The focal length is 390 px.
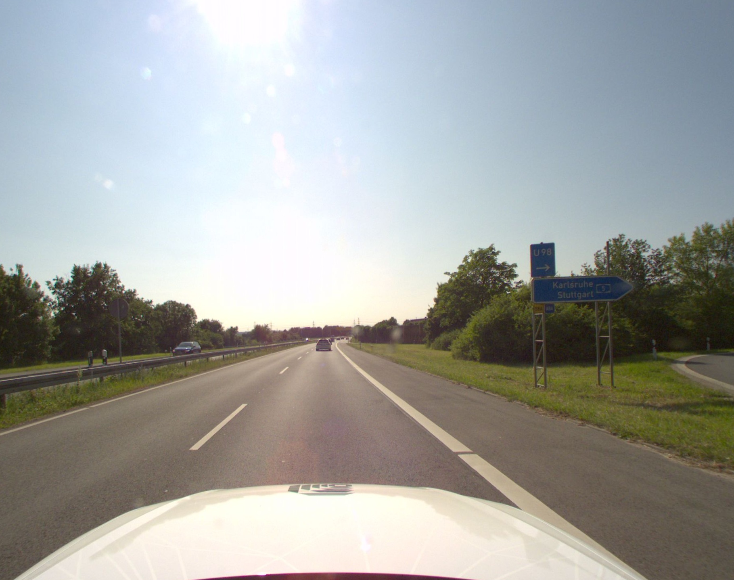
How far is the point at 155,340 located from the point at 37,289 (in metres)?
27.3

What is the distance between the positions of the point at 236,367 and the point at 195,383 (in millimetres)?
8466

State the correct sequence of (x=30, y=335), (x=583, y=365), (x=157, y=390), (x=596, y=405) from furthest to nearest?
(x=30, y=335), (x=583, y=365), (x=157, y=390), (x=596, y=405)

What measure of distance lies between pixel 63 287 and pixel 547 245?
54.0 meters

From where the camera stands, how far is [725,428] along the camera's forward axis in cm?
629

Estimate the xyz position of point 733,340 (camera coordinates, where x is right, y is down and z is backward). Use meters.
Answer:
(34.56, 5.15, -42.37)

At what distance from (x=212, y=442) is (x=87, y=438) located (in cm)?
223

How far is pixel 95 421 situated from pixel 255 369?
44.2 ft

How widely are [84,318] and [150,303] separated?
11.8 metres

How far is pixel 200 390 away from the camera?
11390 mm

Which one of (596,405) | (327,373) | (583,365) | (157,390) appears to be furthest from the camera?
(583,365)

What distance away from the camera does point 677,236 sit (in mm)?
42726

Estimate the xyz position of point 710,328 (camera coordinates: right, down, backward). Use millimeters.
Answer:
(29798, 3646, -38851)

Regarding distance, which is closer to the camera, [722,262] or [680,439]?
[680,439]

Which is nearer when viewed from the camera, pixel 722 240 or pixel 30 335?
pixel 30 335

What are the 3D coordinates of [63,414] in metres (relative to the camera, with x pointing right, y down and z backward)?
(-6.90, 2.75, -7.78)

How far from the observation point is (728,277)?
40034mm

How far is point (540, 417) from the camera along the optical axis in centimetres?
757

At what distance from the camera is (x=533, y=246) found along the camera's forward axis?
11.7m

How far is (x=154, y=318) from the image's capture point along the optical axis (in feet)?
191

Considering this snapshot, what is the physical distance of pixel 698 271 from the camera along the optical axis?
135ft

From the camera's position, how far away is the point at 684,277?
137ft

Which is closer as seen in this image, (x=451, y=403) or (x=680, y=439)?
(x=680, y=439)
